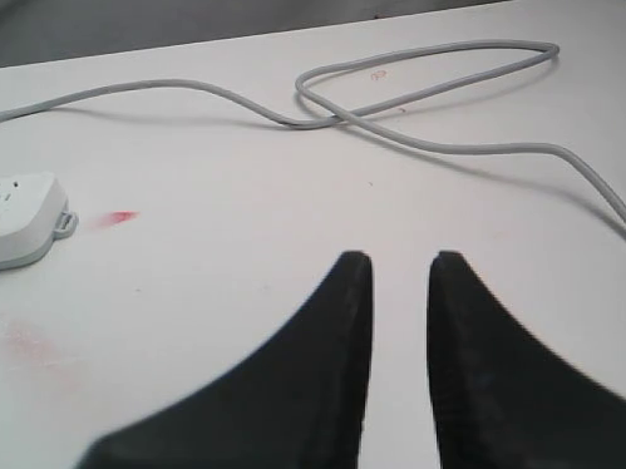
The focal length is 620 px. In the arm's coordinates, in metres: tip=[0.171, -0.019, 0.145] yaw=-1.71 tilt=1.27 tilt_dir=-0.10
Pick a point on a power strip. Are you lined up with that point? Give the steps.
Power strip: pixel (23, 216)
Spot straight below the gripper: below the image
Error right in the image: about -0.245 m
Error up in the image: about 0.208 m
Image right, in the arm's axes = (cos(yaw), sin(yaw)) = (cos(-1.71), sin(-1.71)) = (-0.139, -0.990)
Image up, in the arm's axes = (-sin(yaw), cos(yaw)) = (0.990, -0.139)
Move = error right * image right + error up * image up = -0.245 * (-0.139, -0.990) + 0.208 * (0.990, -0.139) = (0.240, 0.214) m
Goal = tip + move = (0.171, -0.019) + (0.240, 0.214) = (0.411, 0.195) m
Length of the move = sqrt(0.240^2 + 0.214^2) = 0.322 m
Lined up (within 0.02 m)? 0.322 >= 0.02, so no
